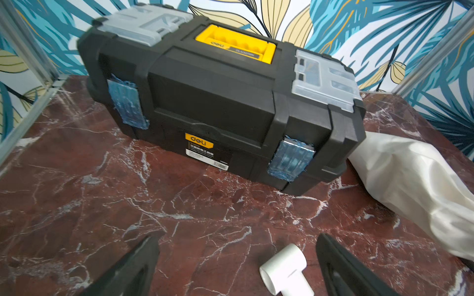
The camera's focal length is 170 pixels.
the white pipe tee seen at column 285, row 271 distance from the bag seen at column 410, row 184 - 9.4 in
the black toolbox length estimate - 14.9 in
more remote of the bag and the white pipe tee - The bag
